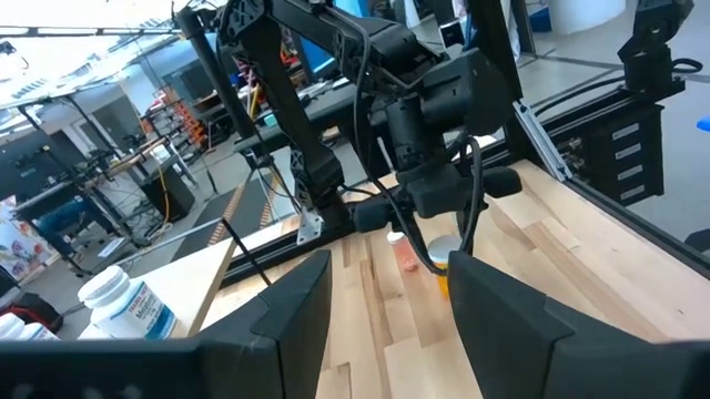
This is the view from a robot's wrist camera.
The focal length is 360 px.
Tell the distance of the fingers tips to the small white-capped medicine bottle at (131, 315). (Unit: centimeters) 32.1
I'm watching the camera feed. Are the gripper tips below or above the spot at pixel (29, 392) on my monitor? above
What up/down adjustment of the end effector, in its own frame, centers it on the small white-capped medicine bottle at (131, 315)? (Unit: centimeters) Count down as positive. 15.4
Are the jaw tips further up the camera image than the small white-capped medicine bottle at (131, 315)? yes
